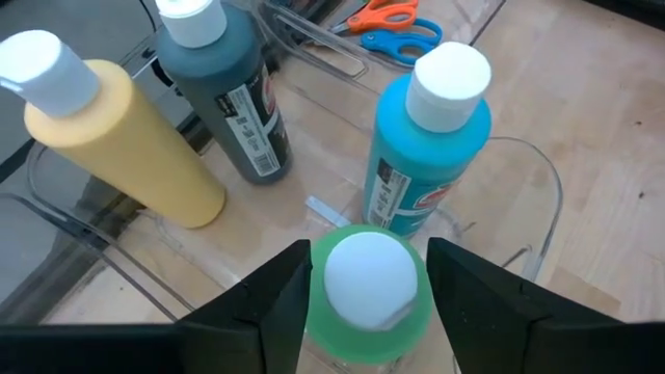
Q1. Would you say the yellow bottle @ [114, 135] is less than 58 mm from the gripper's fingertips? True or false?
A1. false

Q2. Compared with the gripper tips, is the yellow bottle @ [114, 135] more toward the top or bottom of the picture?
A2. top

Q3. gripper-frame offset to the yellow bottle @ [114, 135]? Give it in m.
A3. left: 0.111 m, then up: 0.027 m, then forward: 0.055 m

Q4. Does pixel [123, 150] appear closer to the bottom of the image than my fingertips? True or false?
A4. false

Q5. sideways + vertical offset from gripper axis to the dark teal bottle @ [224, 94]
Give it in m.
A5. left: 0.067 m, then up: 0.043 m

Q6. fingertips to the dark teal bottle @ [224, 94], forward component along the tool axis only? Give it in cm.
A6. 8.1 cm

